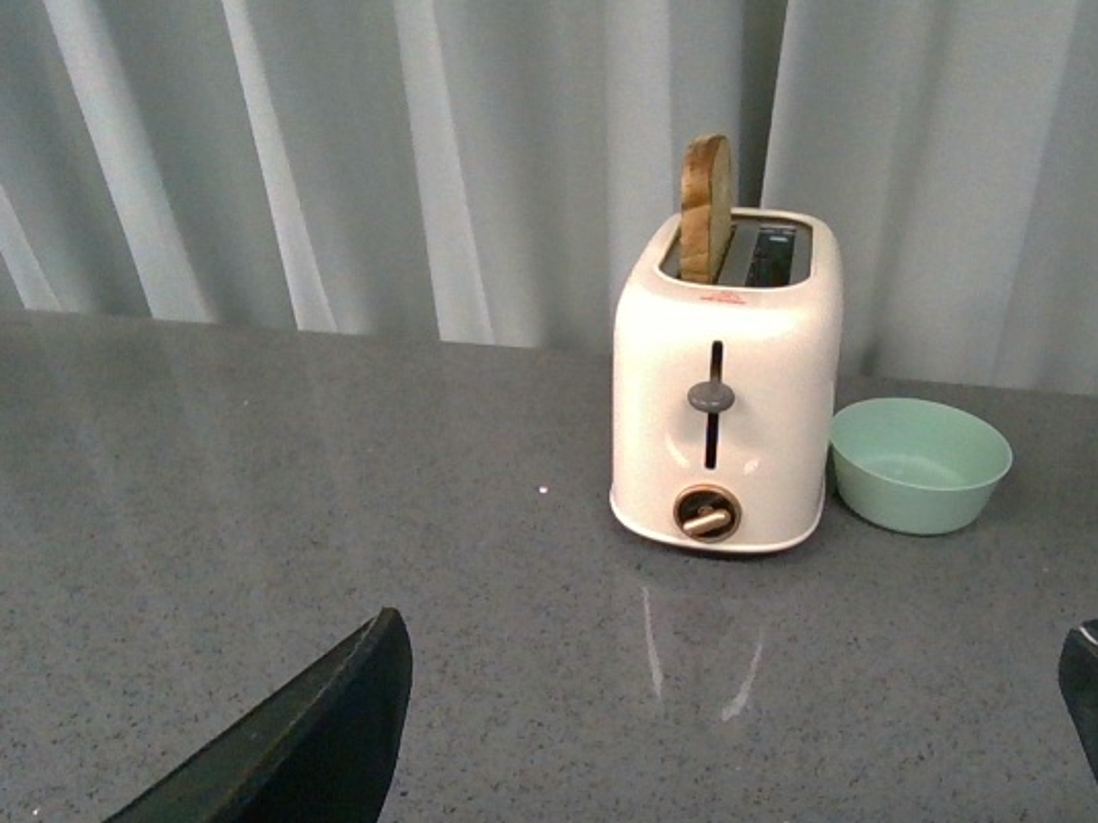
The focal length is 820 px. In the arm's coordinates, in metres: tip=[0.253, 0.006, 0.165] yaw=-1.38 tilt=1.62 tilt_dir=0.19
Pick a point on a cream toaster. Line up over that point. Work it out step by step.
Cream toaster: at (723, 388)
Where the gripper would land: below the image
Error right in the image ~ 0.030 m
Error up in the image ~ 0.316 m
Image right, in the arm's axes = (cos(yaw), sin(yaw)) = (cos(-1.38), sin(-1.38)) = (0.190, -0.982)
Image up, in the arm's axes = (-sin(yaw), cos(yaw)) = (0.982, 0.190)
Move = error right * image right + error up * image up = 0.030 * (0.190, -0.982) + 0.316 * (0.982, 0.190) = (0.316, 0.031) m
Goal = tip + move = (0.253, 0.006) + (0.316, 0.031) = (0.569, 0.037) m
Length of the move = sqrt(0.316**2 + 0.031**2) = 0.318 m
Lined up already (within 0.02 m)? 0.318 >= 0.02, so no
